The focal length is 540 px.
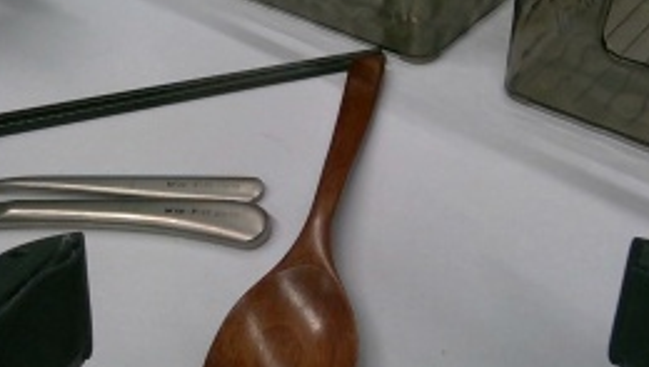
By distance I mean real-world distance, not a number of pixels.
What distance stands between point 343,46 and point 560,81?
10.2cm

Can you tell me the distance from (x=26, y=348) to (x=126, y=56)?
0.25m

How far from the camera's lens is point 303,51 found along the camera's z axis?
0.877 ft

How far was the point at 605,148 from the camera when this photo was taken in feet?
0.65

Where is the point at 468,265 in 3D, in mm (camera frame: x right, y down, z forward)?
(45, 26, 171)

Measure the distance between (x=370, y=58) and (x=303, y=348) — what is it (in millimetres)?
143

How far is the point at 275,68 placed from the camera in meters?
0.26

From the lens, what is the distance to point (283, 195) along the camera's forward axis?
0.20m

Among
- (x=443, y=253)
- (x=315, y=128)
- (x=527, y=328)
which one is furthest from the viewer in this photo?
(x=315, y=128)

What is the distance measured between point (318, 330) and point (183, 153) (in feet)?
0.36

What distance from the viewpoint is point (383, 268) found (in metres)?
0.17

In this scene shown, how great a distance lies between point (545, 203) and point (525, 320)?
4.6 centimetres

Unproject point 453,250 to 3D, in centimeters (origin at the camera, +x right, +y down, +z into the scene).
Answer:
(4.1, 2.2, 17.6)

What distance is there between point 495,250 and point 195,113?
143 mm

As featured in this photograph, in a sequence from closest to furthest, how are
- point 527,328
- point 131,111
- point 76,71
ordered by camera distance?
point 527,328
point 131,111
point 76,71

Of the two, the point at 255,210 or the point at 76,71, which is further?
the point at 76,71

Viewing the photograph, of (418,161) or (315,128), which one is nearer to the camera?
(418,161)

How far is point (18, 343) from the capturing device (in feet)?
0.21

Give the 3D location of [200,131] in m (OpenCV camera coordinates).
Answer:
(-0.054, -0.023, 0.235)

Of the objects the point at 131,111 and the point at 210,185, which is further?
the point at 131,111

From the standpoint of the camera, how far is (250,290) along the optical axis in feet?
0.53

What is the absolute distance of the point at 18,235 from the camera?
20.5 centimetres

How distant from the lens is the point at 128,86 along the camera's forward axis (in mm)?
268
